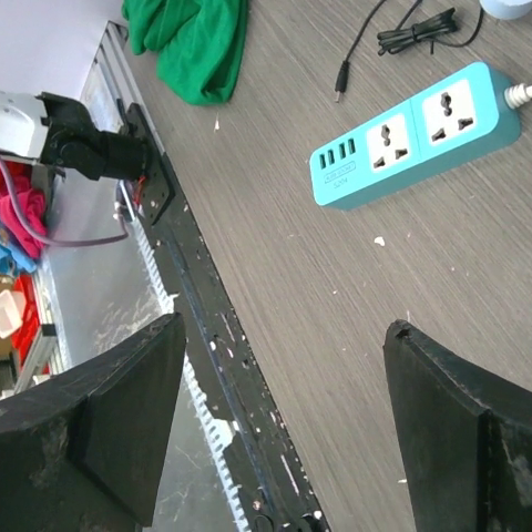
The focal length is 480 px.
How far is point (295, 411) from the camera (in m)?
0.450
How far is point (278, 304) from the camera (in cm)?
47.2
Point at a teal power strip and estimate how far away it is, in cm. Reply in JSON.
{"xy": [452, 124], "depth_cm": 30.9}
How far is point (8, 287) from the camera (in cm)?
350.6
